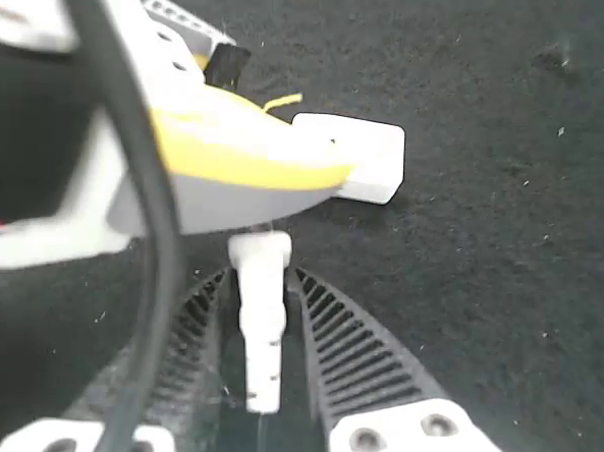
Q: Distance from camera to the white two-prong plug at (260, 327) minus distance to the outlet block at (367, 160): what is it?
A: About -3.0 inches.
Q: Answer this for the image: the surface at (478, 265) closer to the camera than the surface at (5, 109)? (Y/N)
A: N.
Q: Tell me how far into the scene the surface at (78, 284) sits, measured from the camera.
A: About 7.1 inches.
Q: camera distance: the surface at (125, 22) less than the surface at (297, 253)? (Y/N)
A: Y.
